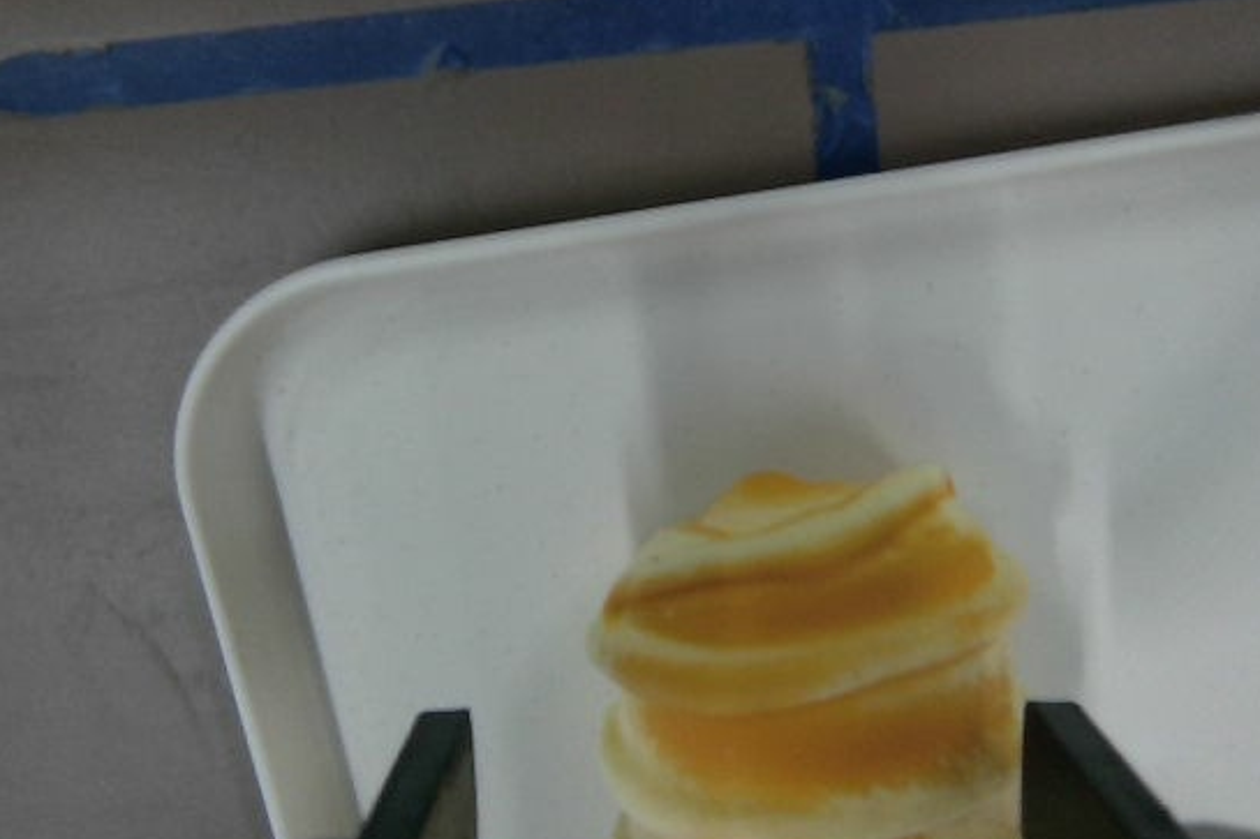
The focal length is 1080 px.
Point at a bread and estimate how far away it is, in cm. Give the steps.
Location: (810, 703)
Edges: (617, 698), (1017, 688)
Span in pixels = √((1017 − 617)² + (698 − 688)²) = 400 px
Physical span ≈ 5.8 cm
Distance = focal length × physical span / span in pixels = 1080 × 5.8 / 400 = 15.7 cm
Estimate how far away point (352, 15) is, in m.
0.165
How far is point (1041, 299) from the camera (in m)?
0.171
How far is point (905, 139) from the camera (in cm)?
16.8
